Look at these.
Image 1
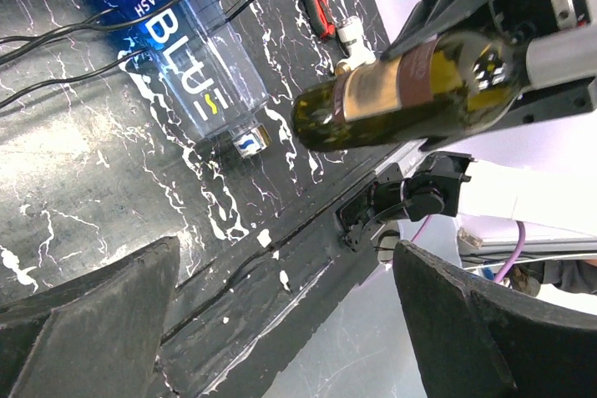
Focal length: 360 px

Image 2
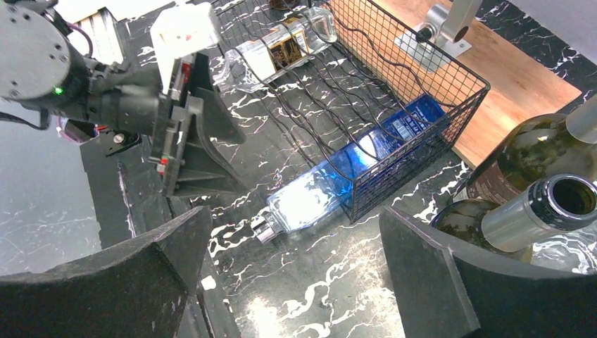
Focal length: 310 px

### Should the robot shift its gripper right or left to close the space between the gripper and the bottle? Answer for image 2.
right

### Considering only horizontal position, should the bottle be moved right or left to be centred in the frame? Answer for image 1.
left

